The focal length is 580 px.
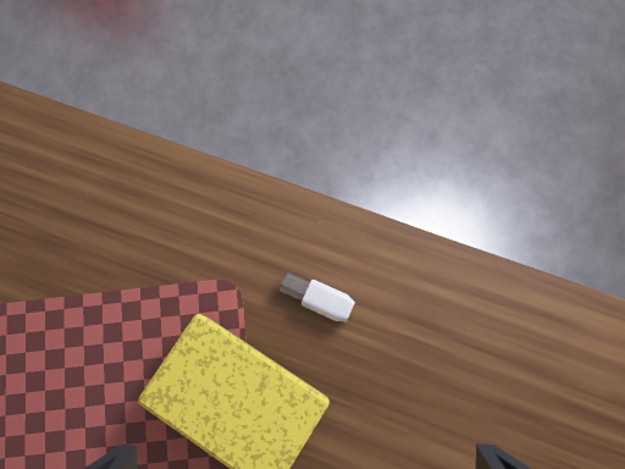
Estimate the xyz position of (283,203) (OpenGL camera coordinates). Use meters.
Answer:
(-0.018, 0.019, -0.359)

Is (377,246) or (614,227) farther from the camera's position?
(614,227)

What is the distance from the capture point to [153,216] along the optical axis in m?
0.359

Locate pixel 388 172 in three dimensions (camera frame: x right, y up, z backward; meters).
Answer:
(0.175, 0.141, -1.329)

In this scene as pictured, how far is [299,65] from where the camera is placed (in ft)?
4.585

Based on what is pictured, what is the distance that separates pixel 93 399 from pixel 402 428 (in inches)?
6.96

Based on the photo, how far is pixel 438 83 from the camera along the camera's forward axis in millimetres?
1376

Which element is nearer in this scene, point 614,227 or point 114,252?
point 114,252

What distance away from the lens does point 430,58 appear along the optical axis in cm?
139.2

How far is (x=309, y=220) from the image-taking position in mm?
356

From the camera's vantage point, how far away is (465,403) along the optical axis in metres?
0.329

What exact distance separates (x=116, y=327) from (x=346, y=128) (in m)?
1.077

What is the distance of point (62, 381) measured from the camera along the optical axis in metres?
0.336

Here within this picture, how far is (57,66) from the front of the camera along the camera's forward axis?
1.416 m

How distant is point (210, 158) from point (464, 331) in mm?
187

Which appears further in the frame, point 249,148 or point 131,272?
point 249,148

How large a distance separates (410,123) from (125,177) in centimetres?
107.2

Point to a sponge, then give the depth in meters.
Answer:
[233, 399], 0.302 meters

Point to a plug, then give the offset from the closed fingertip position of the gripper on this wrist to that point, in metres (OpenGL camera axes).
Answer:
(317, 297), offset (0.005, 0.029, -0.167)
